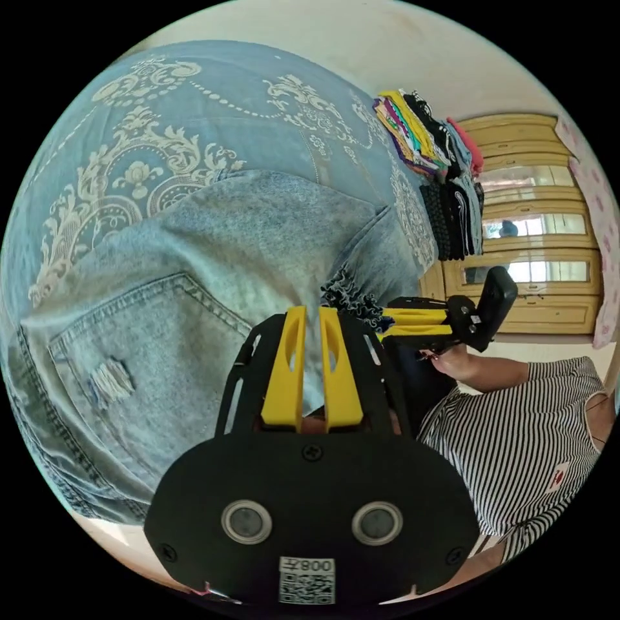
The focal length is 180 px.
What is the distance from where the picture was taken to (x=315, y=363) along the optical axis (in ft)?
1.03

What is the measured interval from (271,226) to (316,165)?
270mm

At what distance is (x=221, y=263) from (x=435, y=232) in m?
1.30

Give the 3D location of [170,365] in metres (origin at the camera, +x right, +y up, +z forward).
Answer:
(-0.162, -0.056, 0.162)

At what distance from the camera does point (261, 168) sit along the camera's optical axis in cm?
27.9

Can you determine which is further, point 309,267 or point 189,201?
point 309,267

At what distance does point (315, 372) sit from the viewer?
12.39 inches

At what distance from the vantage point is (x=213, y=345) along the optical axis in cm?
21.4

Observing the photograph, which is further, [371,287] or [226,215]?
[371,287]

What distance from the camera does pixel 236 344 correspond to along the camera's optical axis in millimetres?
241

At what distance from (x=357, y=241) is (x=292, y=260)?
179 millimetres

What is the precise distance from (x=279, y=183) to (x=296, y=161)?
0.466 feet

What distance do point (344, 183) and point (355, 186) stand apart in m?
0.05

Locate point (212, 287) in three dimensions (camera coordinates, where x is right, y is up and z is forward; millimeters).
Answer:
(-132, 37, 211)

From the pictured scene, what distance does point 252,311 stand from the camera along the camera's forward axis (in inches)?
10.23

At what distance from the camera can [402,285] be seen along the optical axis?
0.52 meters

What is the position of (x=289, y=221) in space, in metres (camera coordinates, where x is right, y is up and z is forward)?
(-0.044, 0.166, 0.292)

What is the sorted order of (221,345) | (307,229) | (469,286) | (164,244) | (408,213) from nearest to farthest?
1. (164,244)
2. (221,345)
3. (307,229)
4. (408,213)
5. (469,286)

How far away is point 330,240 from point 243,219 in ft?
0.64

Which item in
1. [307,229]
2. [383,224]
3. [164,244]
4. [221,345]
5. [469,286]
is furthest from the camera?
[469,286]

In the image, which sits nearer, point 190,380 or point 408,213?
point 190,380

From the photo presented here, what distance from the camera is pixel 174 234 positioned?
0.16 m

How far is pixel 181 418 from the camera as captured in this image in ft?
0.54
